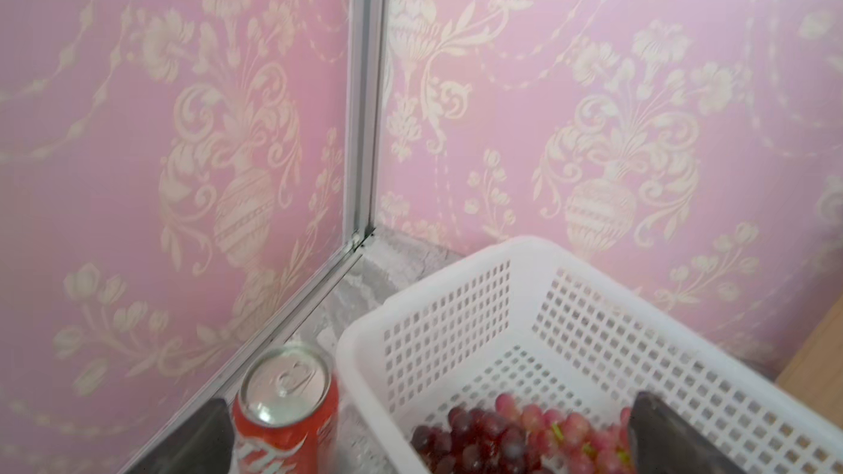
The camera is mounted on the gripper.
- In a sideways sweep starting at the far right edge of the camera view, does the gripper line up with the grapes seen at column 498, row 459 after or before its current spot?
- before
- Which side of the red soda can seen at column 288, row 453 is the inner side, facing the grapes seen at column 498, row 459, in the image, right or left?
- right
